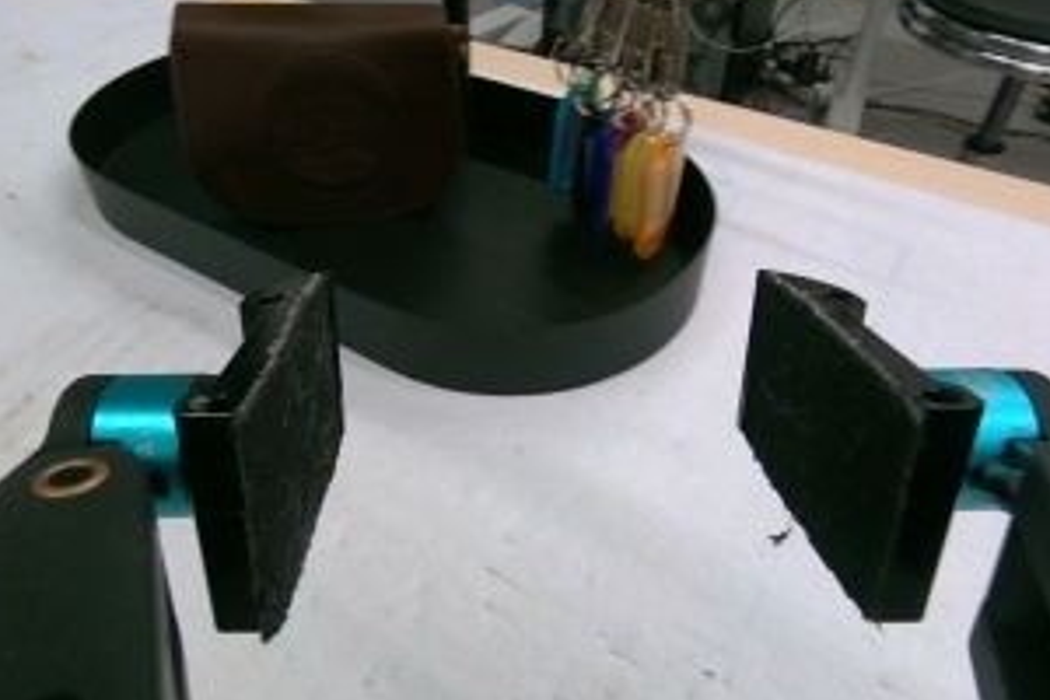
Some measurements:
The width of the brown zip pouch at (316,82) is 11 centimetres.
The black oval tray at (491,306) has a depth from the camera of 28 centimetres.
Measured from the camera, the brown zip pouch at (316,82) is 28 centimetres away.
